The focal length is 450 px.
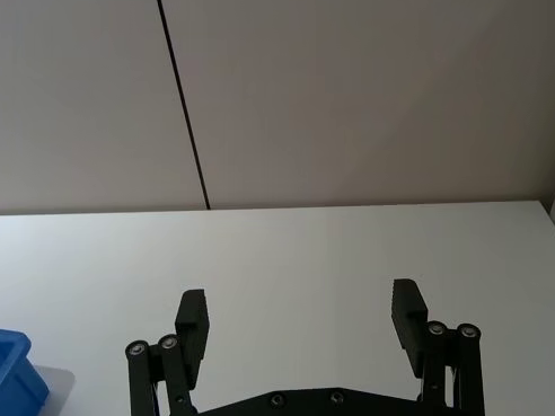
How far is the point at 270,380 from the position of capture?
1.324ft

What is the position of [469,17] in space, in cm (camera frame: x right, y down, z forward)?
(18.6, -18.5, 41.5)

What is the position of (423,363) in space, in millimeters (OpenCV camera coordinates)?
(47, 50, 144)

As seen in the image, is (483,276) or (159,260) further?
(159,260)

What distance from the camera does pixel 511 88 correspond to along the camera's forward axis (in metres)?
0.458

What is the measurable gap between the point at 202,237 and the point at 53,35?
27.8 cm

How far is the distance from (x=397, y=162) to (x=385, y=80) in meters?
0.110

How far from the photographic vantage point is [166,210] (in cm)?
61.2

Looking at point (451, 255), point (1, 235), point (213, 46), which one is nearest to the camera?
point (213, 46)

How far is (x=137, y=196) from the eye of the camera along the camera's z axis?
1.976 ft

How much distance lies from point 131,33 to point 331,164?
0.878 feet

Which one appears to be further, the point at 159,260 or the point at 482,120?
the point at 159,260

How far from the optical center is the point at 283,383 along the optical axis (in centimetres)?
39.8

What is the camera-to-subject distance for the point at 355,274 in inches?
19.21

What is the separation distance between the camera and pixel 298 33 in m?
0.441

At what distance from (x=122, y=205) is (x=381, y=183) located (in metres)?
0.350

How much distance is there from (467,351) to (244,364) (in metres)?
0.309

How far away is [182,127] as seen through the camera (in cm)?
52.6

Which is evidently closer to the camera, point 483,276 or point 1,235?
point 483,276

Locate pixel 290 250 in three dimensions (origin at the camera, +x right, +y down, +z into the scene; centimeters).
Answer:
(1.5, 5.0, 52.4)

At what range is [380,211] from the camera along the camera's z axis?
56.1 centimetres

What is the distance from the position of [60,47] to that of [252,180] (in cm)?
26.3

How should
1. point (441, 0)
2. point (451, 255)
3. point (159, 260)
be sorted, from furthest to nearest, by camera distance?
1. point (159, 260)
2. point (451, 255)
3. point (441, 0)
